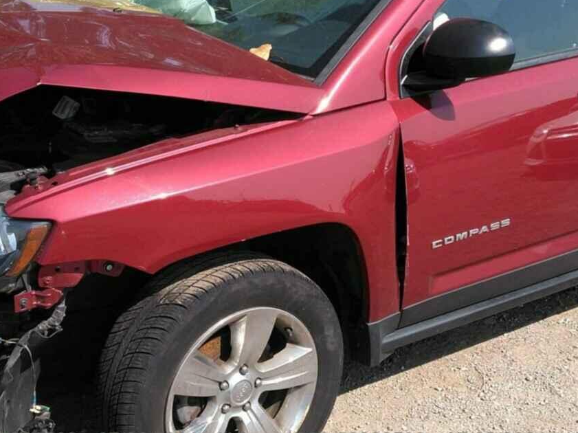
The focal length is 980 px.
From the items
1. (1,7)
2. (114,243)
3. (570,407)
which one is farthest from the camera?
(570,407)

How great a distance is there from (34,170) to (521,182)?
1722 mm

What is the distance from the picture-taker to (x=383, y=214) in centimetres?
322

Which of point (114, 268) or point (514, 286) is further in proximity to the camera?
point (514, 286)

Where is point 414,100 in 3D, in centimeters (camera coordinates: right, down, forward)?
(42, -39, 326)

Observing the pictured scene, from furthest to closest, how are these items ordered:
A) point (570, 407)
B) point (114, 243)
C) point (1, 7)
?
point (570, 407) → point (1, 7) → point (114, 243)

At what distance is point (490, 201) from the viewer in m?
3.47

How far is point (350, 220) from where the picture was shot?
3.14 meters

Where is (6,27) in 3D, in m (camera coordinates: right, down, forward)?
(-0.87, -0.58, 3.02)

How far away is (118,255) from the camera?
2.74 m

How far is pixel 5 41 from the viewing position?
289 centimetres

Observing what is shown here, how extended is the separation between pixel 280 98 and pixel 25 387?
1.14 m

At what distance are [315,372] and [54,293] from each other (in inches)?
36.6

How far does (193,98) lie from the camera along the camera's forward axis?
9.44ft

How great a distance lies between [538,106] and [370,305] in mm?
951

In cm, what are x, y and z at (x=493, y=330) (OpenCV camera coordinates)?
(92, 51, 444)

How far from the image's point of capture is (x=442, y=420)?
148 inches

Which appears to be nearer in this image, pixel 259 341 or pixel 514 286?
pixel 259 341

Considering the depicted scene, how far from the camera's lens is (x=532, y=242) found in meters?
3.72

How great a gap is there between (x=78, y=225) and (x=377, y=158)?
1.01 meters

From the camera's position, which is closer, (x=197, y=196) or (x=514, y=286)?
(x=197, y=196)

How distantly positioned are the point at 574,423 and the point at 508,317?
857mm

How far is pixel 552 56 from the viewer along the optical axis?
364 cm
